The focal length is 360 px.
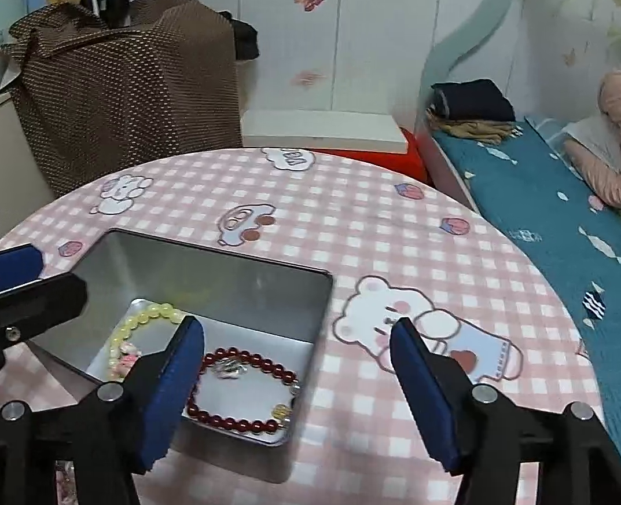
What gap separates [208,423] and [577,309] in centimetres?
76.2

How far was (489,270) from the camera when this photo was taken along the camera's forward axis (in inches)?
11.08

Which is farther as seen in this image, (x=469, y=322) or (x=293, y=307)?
(x=469, y=322)

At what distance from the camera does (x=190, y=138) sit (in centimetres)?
82.2

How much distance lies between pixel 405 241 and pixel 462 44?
1330mm

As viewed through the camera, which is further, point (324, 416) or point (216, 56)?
point (216, 56)

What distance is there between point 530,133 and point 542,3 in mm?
613

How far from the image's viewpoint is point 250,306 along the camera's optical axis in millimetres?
212

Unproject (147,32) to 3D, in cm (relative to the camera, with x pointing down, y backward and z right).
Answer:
(-47.2, -60.7, -34.9)

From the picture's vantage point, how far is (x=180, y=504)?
0.142m

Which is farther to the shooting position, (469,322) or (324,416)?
(469,322)

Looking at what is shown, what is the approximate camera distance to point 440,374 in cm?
8.3

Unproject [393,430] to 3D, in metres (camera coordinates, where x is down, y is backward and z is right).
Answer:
(0.101, -0.181, 0.047)

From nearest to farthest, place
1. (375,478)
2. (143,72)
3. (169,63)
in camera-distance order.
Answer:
(375,478)
(143,72)
(169,63)

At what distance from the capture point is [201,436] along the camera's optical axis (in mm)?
124

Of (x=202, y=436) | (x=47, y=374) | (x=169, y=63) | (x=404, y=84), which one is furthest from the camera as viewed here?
(x=404, y=84)

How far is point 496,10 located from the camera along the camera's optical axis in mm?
1063

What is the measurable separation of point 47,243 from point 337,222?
0.946 feet

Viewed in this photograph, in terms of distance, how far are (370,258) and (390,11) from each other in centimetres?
130.4

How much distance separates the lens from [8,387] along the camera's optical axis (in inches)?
6.68

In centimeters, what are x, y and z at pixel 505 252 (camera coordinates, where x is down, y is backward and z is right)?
(0.2, -29.9, 18.2)

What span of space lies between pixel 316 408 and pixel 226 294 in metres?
0.086

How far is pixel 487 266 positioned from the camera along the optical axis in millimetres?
285
